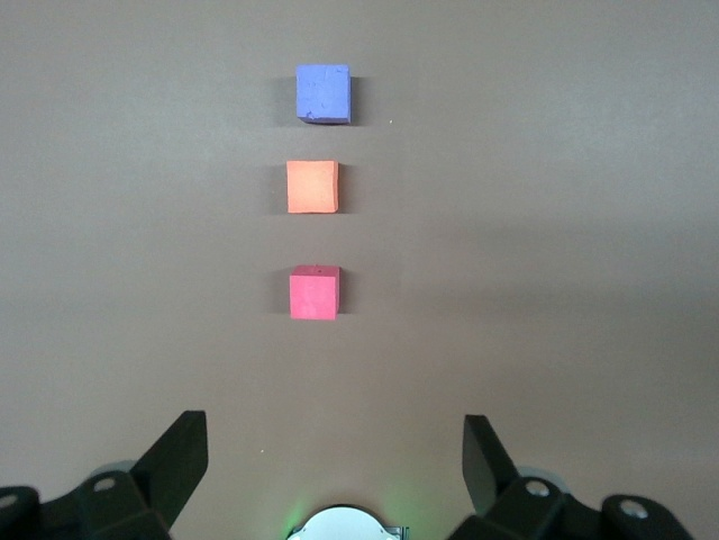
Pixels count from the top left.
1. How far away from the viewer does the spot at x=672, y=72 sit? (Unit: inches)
21.6
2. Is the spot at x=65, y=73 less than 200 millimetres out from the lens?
No.
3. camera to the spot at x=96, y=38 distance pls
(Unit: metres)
0.554
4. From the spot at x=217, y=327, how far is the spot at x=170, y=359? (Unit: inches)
3.6
